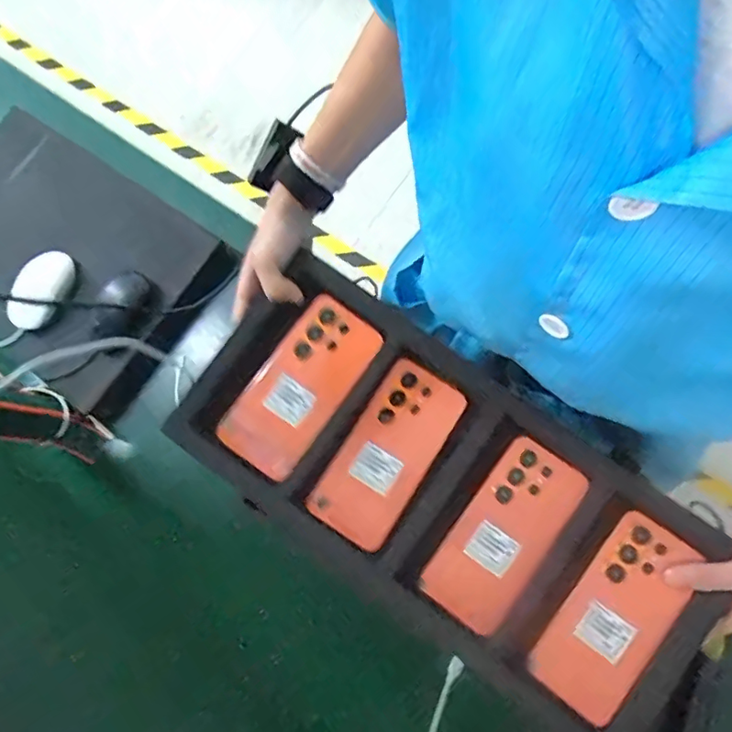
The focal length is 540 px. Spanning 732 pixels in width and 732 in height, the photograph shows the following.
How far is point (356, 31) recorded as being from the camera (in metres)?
1.995

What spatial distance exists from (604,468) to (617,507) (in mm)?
36

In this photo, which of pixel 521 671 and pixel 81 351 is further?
pixel 81 351

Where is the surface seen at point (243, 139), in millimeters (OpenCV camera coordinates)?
(-380, -701, 1674)

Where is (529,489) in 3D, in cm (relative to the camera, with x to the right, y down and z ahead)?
(15.0, 11.3, 49.5)

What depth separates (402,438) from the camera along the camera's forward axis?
1.680 ft

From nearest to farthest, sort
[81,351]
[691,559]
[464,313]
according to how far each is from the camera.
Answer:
[464,313] → [691,559] → [81,351]

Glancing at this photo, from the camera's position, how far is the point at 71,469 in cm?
67.8

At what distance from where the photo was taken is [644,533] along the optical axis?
47.4 cm

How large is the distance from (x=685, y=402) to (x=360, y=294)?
0.297 metres

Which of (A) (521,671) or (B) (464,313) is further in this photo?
(A) (521,671)

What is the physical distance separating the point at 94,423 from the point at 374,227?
104.3cm

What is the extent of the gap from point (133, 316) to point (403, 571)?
48.0 centimetres

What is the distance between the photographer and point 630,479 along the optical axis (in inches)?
19.19

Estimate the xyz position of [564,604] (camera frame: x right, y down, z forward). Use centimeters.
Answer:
(17.5, 21.1, 47.6)

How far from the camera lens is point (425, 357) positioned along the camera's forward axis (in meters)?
0.522

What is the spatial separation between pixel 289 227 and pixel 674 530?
44.4cm

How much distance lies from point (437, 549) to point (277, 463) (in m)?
0.167

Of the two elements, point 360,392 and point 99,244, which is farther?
point 99,244

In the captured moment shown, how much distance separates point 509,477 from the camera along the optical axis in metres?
0.500

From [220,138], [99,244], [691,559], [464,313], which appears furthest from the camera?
[220,138]

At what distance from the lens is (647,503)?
1.573 feet

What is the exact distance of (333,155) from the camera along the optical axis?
0.514 meters
